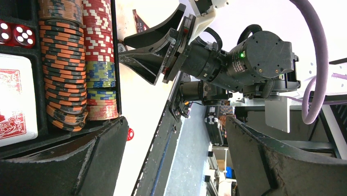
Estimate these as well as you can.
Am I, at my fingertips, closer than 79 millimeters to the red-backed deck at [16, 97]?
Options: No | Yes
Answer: No
